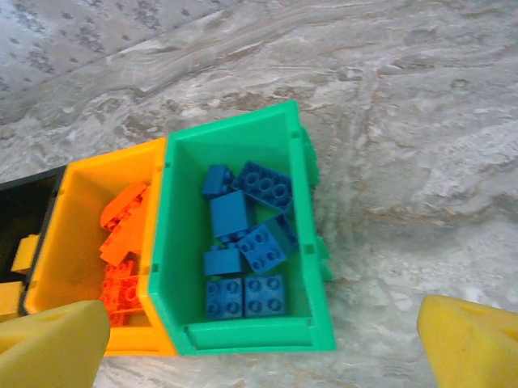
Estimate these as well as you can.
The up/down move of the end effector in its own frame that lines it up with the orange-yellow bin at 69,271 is 115 millimetres down.
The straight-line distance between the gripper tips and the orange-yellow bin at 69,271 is 265 millimetres.
